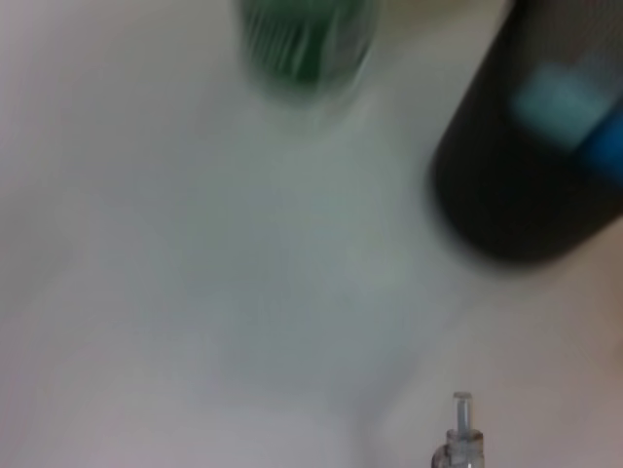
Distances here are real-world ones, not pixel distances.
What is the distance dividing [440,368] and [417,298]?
3.2 cm

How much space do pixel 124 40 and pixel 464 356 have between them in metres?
0.224

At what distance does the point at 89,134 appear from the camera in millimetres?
285

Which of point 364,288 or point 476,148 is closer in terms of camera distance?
point 476,148

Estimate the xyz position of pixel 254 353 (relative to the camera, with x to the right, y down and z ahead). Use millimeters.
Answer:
(-28, 52, 260)

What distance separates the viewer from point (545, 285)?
0.271m

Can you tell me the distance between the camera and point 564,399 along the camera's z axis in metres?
0.258

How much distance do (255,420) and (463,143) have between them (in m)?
0.145

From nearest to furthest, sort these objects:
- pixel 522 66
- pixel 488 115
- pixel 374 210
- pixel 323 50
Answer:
pixel 522 66
pixel 488 115
pixel 323 50
pixel 374 210

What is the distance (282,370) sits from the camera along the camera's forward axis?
0.258 meters

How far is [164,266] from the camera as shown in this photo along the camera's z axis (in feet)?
0.883

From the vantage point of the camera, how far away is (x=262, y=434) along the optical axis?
0.251 metres

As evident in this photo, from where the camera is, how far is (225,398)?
25.4 centimetres

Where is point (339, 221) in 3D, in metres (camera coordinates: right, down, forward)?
(0.010, -0.006, 0.277)

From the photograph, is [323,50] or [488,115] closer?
[488,115]

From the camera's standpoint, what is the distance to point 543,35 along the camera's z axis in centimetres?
19.1

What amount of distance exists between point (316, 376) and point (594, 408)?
4.74 inches

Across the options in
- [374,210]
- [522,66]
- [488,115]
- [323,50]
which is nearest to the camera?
[522,66]

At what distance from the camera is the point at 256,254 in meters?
0.271

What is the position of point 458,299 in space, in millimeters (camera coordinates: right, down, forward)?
(64, 29, 268)

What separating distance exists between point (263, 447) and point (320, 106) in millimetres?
160

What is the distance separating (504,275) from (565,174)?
0.293 ft
